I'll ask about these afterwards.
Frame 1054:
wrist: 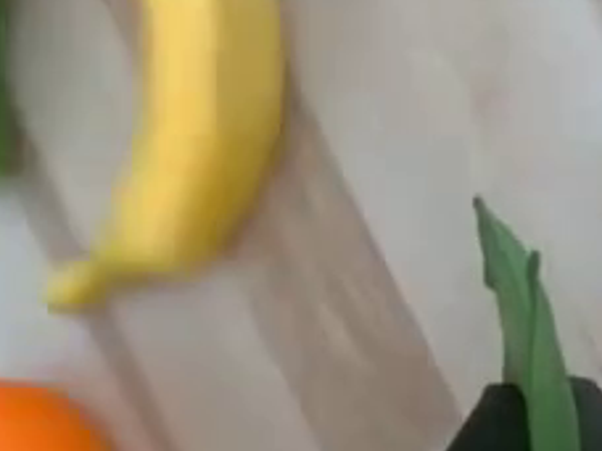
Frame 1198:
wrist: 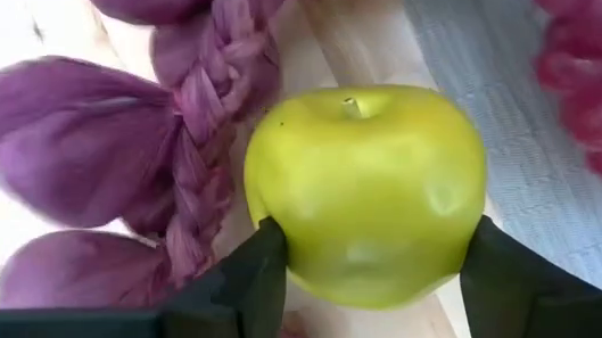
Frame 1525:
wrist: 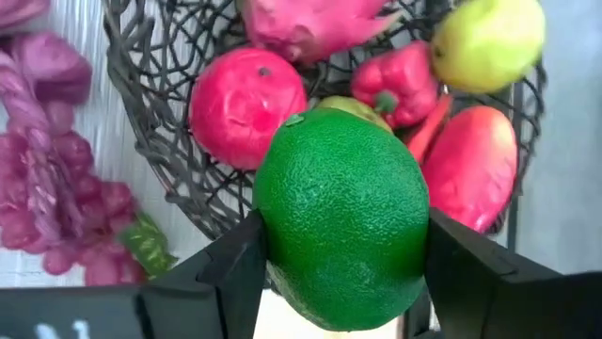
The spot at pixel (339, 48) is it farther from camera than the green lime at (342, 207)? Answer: Yes.
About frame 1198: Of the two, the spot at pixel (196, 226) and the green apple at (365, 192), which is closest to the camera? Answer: The green apple at (365, 192).
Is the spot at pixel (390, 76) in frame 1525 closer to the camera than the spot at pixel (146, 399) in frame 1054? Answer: Yes.
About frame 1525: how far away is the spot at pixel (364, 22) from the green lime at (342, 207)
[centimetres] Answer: 19.8 cm.
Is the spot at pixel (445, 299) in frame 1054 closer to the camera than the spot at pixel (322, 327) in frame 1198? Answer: No.
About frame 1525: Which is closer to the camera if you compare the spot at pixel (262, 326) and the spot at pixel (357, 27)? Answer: The spot at pixel (357, 27).
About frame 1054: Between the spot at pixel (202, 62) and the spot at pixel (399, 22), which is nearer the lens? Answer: The spot at pixel (202, 62).
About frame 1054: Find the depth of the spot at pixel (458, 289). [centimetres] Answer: 25.8 cm.
